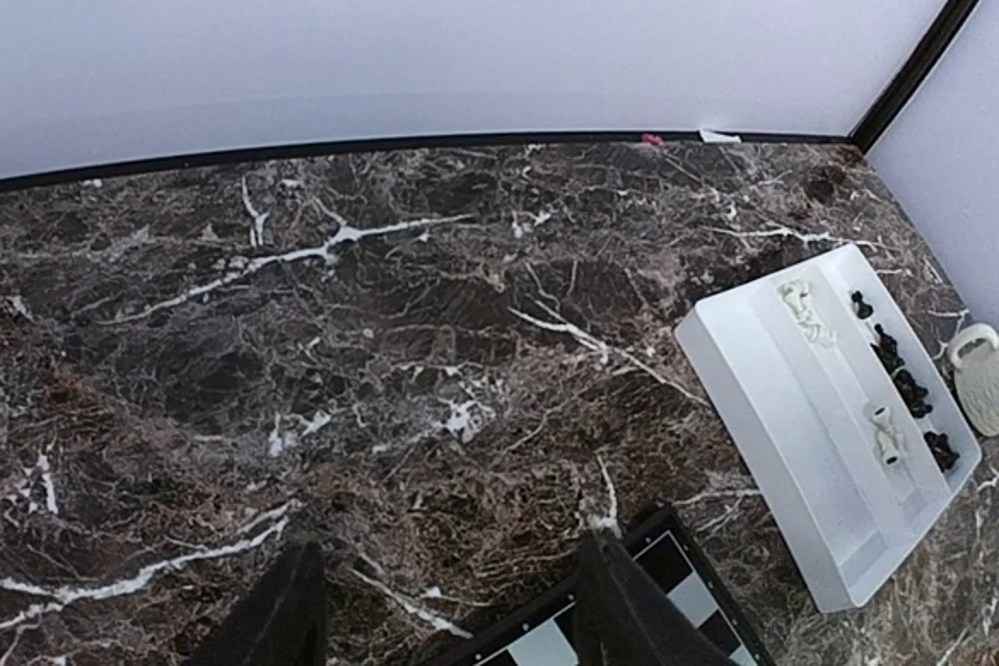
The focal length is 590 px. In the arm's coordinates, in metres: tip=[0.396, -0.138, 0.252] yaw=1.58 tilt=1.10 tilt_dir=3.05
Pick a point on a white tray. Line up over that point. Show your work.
White tray: at (796, 400)
Where the gripper would land: (361, 625)
Gap right in the image ~ 0.343 m
Gap up in the image ~ 0.150 m
Image right, in the arm's axes = (cos(yaw), sin(yaw)) = (cos(1.58), sin(1.58)) = (-0.009, 1.000)
Image up, in the arm's axes = (-sin(yaw), cos(yaw)) = (-1.000, -0.009)
Move = gap right * image right + gap up * image up = 0.343 * (-0.009, 1.000) + 0.150 * (-1.000, -0.009) = (-0.153, 0.342) m
New position = tip + move = (0.396, -0.138) + (-0.153, 0.342) = (0.243, 0.204) m
Length of the move = sqrt((-0.153)**2 + 0.342**2) = 0.375 m
Lined up before the move (within 0.02 m)? 0.375 >= 0.02, so no
